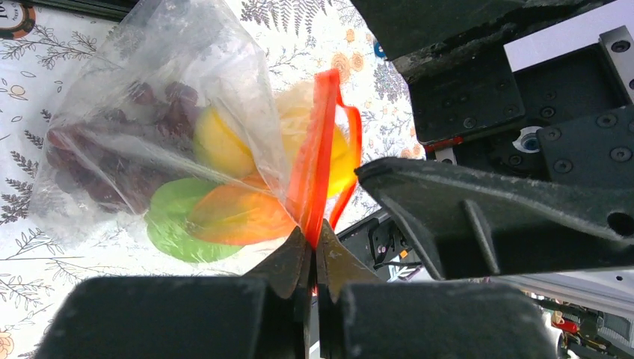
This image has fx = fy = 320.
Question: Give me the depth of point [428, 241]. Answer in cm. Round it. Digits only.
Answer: 13

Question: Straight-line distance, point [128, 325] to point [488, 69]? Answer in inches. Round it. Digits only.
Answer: 7

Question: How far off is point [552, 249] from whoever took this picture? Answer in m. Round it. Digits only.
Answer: 0.12

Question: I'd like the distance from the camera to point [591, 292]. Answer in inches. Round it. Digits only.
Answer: 26

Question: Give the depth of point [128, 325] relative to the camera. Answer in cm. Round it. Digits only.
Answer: 3

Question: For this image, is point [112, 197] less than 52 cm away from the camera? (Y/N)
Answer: Y

